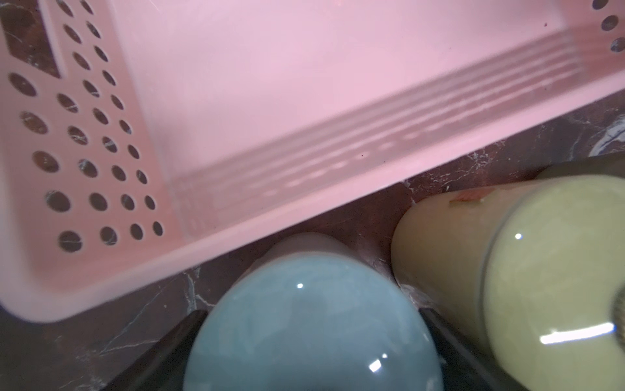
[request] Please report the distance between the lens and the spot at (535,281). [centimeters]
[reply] 6.6 centimetres
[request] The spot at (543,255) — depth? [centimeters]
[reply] 6.6 centimetres
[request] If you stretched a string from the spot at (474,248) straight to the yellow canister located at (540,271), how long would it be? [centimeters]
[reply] 1.7 centimetres
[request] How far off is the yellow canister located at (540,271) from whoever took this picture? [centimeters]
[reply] 6.6 centimetres
